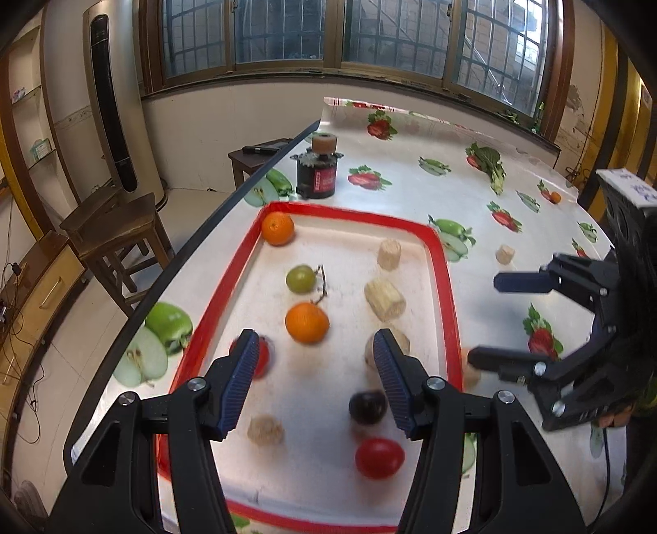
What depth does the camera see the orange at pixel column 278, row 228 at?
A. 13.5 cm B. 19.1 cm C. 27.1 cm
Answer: C
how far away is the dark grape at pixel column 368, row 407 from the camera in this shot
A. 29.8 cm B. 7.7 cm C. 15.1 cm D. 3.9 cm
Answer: C
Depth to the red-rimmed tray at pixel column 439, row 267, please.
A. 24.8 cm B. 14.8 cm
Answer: A
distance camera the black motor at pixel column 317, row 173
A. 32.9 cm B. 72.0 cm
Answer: A
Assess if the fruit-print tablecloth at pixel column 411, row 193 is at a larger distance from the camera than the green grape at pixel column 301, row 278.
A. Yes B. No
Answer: A
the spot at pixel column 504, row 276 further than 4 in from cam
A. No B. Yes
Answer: B
